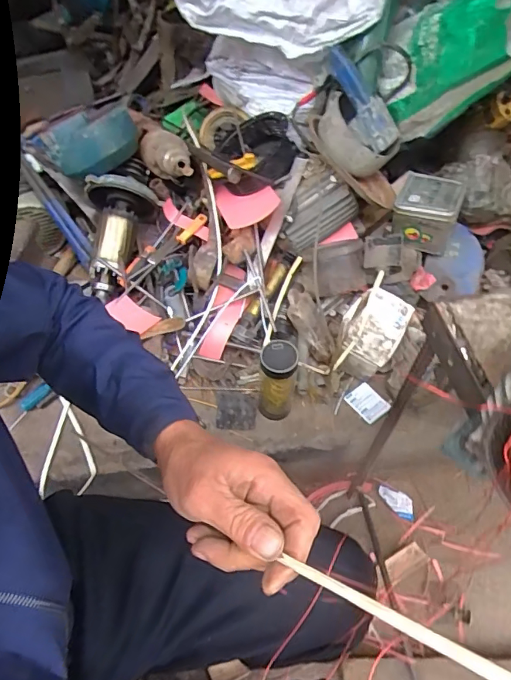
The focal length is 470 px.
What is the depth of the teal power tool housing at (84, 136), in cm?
97.4
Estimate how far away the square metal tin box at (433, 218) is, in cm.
94.3
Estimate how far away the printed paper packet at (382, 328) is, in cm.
90.7
